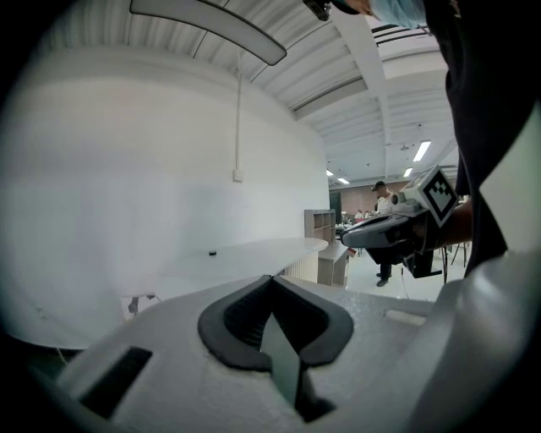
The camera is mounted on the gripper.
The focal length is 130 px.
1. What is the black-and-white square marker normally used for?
It is normally used to let a camera track an object's position and orientation.
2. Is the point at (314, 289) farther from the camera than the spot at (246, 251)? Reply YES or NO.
NO
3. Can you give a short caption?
A wide-angle gripper view of a white-walled room where someone holds a device with a square marker.
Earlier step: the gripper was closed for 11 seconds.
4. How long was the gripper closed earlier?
The gripper was closed for 11 seconds.
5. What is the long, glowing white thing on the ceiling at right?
A ceiling light
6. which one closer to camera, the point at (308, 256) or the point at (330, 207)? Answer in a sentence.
Checking the point at (308, 256) against the point at (330, 207), the one with less depth is the point at (308, 256).
